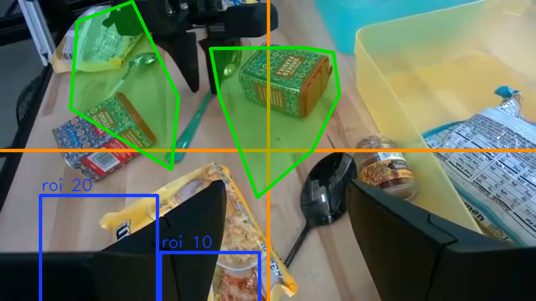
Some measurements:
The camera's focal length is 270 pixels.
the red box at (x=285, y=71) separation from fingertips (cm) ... 21.0
